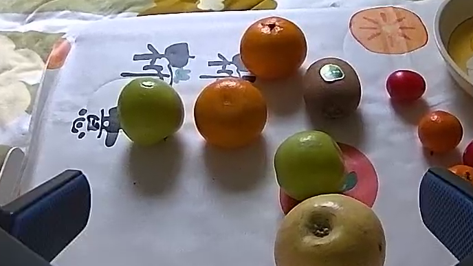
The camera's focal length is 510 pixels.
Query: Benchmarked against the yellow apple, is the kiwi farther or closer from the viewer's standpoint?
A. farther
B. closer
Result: A
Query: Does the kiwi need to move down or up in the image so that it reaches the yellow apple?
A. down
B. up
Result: A
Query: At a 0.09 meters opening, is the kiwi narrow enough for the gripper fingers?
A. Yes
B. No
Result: A
